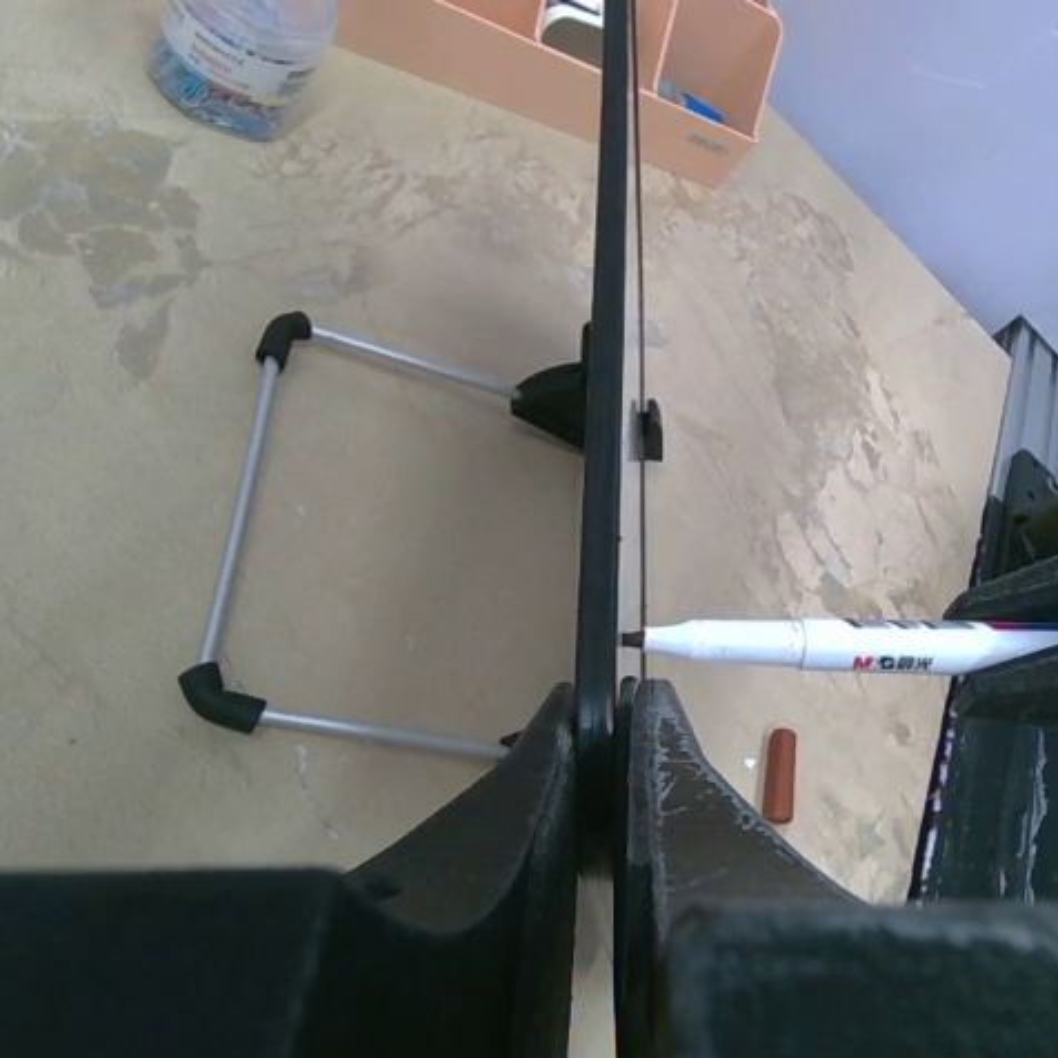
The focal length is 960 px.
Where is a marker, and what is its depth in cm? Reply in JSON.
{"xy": [870, 645], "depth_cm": 17.6}
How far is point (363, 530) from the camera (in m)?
0.339
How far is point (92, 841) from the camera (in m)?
0.246
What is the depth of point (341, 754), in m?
0.296
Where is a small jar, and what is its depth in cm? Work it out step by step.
Pixel: (236, 56)
Edge pixels: (150, 70), (314, 70)
Size in the image = 314 - 150 = 164 px
Actual size ≈ 6.2 cm
Depth = focal length · actual size / size in the image = 960 · 6.2 / 164 = 36.3 cm
